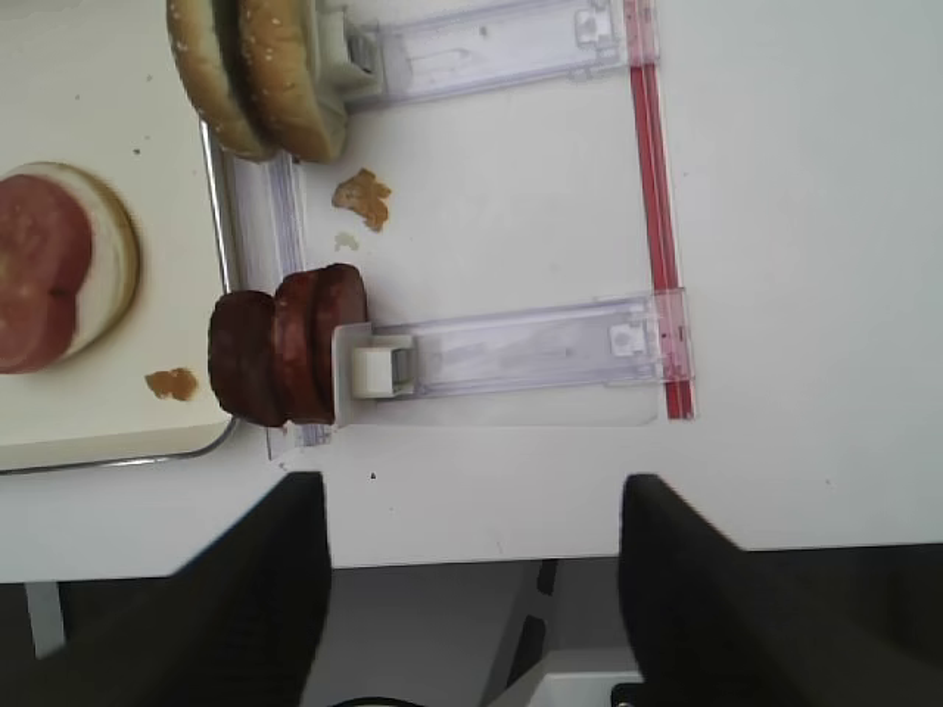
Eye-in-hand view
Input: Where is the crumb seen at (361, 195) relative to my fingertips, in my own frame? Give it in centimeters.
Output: 4.9 centimetres to the left, 1.3 centimetres up and 22.1 centimetres forward
